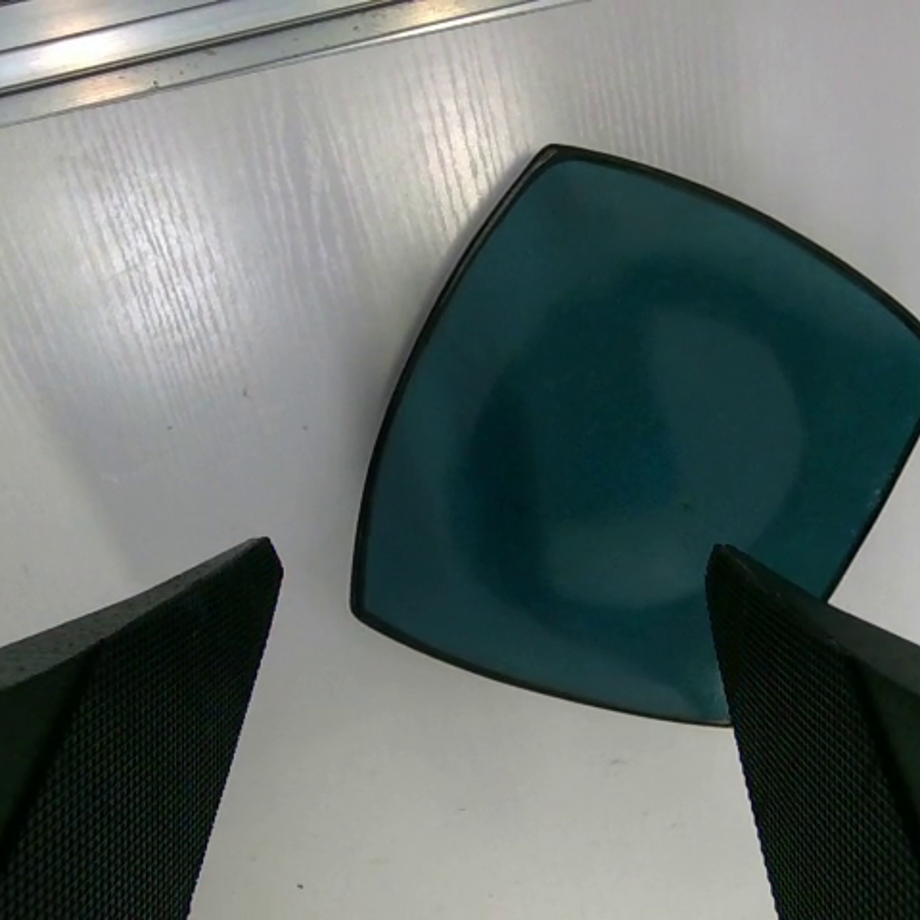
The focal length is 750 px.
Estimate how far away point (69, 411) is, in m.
0.24
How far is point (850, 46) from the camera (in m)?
0.25
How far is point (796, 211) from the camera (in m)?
0.26
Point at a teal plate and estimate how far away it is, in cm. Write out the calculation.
Pixel: (646, 422)
Edge pixels: (519, 686), (756, 212)
Size in the image = √((756 − 519)² + (686 − 212)²) = 530 px
Actual size ≈ 18.6 cm
Depth = focal length × actual size / size in the image = 750 × 18.6 / 530 = 26.3 cm
